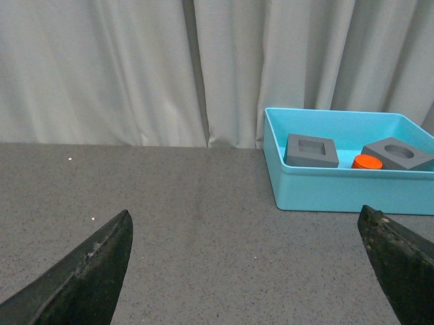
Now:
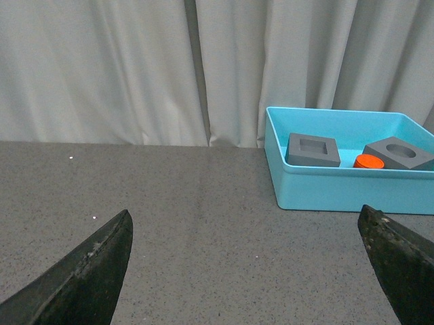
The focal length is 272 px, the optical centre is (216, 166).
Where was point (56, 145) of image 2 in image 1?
[55, 146]
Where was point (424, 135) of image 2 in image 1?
[422, 135]
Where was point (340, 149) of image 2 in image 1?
[338, 150]
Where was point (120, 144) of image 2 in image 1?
[119, 145]
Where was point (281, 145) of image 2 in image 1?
[280, 146]
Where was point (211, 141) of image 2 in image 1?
[210, 142]
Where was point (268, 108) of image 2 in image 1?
[266, 109]
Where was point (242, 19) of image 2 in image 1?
[240, 21]
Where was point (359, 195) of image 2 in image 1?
[358, 195]
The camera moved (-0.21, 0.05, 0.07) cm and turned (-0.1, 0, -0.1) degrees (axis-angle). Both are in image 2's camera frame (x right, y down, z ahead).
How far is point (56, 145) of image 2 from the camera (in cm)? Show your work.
Same point in image 1: (55, 146)
Lens distortion: small
With the camera's turn undone = (55, 146) rotated by (0.1, 0, 0.1) degrees = (55, 145)
Parallax in x = 55 - 56 = -1 px, too small to triangulate
Depth by eye ≈ 65.0 cm
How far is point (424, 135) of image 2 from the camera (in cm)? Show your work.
Same point in image 1: (422, 135)
Lens distortion: small
With the camera's turn undone = (422, 135) rotated by (0.1, 0, 0.1) degrees = (422, 135)
Parallax in x = 422 - 424 = -2 px, too small to triangulate
Depth by eye ≈ 55.8 cm
